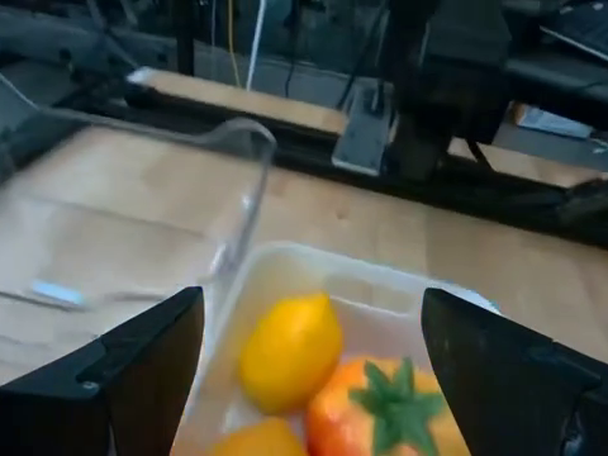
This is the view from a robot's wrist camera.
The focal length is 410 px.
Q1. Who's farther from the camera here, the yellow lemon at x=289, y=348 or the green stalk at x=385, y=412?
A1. The yellow lemon

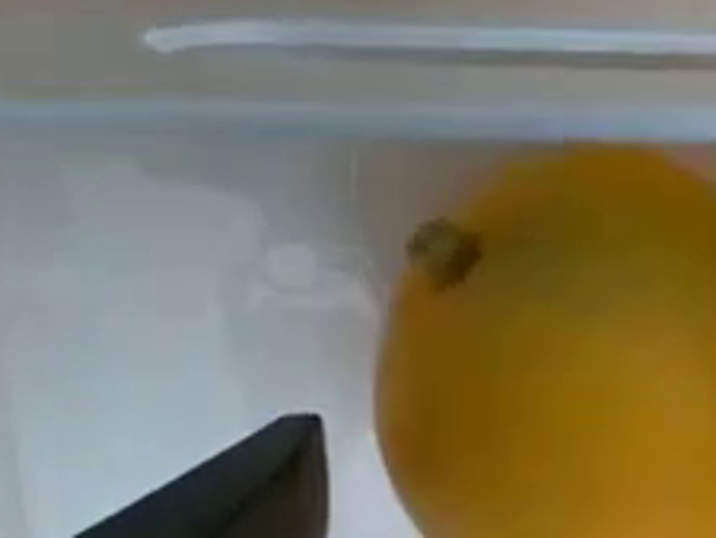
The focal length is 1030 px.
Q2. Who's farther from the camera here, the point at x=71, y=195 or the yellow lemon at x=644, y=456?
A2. The point at x=71, y=195

